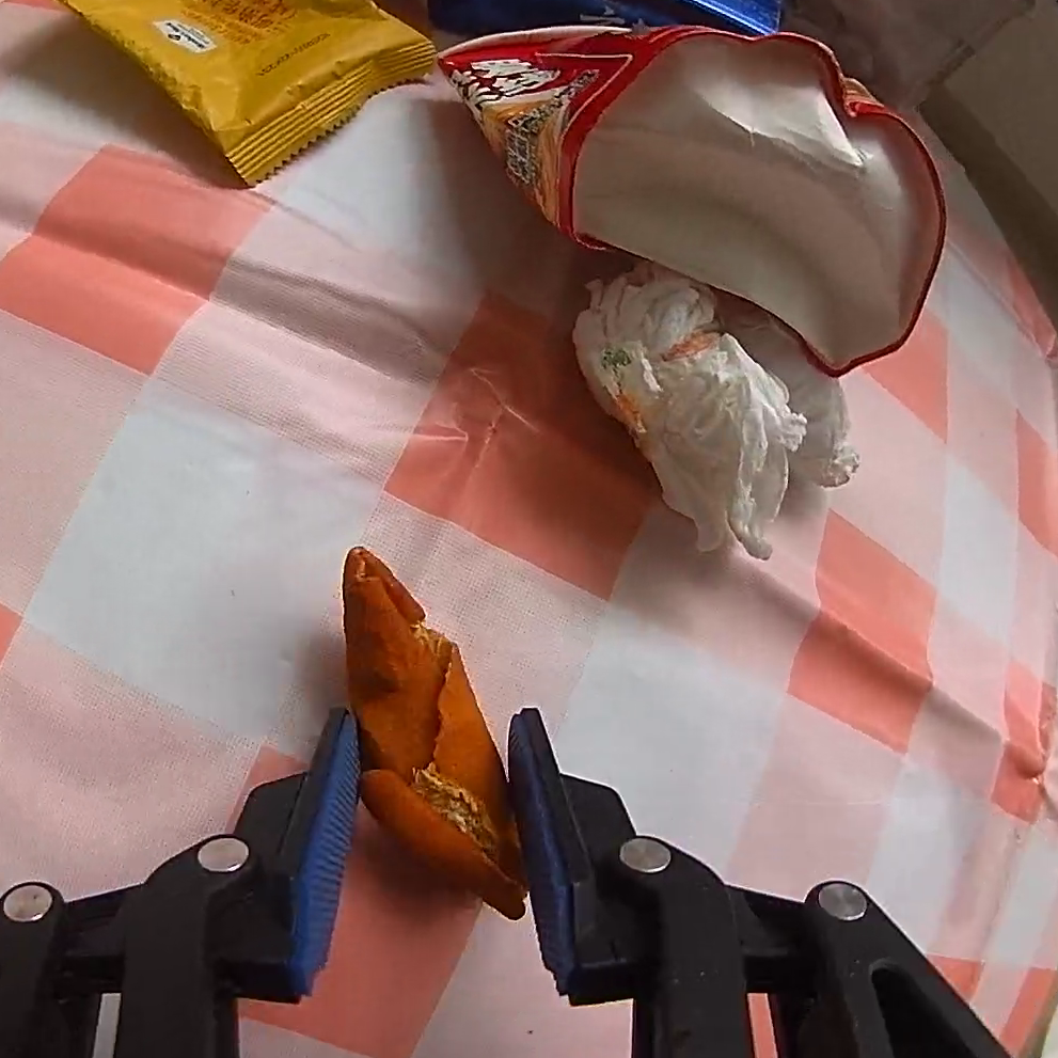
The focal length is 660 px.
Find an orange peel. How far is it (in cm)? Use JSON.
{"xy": [422, 730], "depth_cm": 11.2}
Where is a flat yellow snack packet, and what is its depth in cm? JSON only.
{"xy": [246, 45], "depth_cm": 13.8}
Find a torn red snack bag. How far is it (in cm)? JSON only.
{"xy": [716, 175], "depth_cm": 9.9}
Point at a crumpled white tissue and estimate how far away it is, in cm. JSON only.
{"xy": [705, 409], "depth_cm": 11.4}
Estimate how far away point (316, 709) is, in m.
0.12
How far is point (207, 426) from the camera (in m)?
0.13
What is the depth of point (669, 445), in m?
0.12
